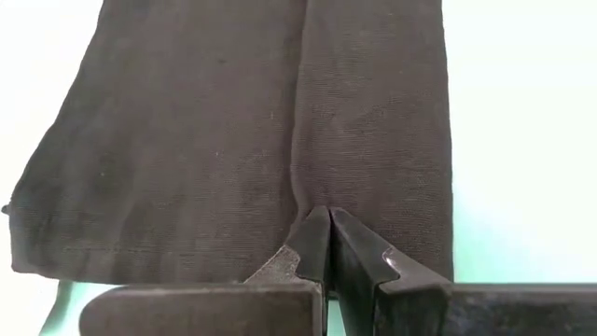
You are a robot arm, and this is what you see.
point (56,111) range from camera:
157 mm.
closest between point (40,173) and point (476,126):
Point (476,126).
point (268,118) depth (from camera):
136 mm.
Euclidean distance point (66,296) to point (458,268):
163 mm.
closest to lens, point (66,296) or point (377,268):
Point (377,268).
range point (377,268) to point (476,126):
82 mm.
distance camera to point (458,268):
107 mm.
